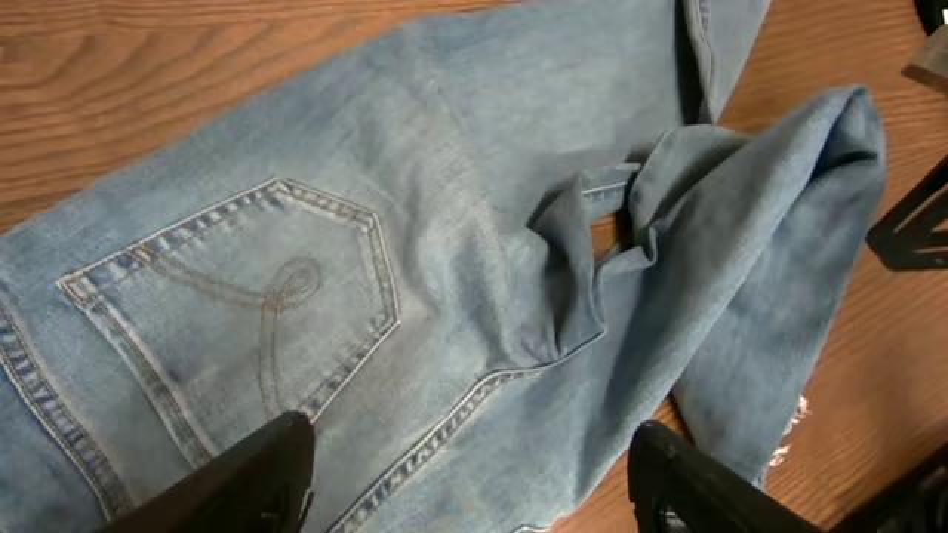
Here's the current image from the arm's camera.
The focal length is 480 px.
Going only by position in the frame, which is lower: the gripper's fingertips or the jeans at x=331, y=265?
The gripper's fingertips.
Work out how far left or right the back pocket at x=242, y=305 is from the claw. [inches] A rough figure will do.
Left 5 in.
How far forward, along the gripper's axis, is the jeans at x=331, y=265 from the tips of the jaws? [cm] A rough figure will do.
About 19 cm.
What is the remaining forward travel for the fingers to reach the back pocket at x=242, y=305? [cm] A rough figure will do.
About 16 cm.
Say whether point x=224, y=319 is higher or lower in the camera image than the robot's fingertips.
Higher.
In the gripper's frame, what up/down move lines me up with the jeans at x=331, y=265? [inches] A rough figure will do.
Down 2 in.
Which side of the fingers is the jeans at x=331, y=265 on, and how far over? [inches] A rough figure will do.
Left 3 in.
